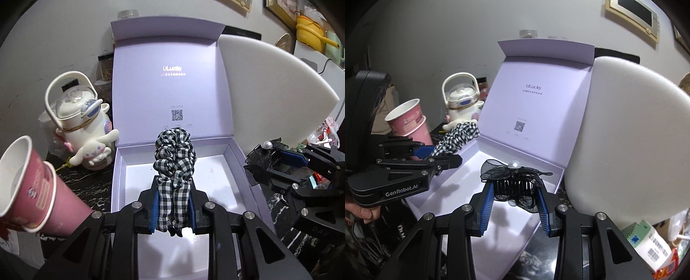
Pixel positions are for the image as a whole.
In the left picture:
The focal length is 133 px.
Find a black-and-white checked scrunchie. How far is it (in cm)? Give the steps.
Pixel: (175, 155)
Edge pixels: (156, 180), (193, 183)
Size in the image = sqrt((193 - 156)^2 + (183 - 180)^2) = 37 px
True size ≈ 2.9 cm
Depth = focal length * true size / size in the image = 133 * 2.9 / 37 = 10.4 cm
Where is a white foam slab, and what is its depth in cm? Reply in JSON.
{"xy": [269, 90], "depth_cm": 17.1}
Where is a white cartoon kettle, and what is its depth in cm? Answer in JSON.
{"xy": [86, 129], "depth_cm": 17.1}
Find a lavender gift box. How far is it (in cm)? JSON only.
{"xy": [123, 172], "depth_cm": 22.7}
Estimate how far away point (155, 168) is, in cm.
10.4
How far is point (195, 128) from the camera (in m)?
0.231
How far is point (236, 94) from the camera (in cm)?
22.6
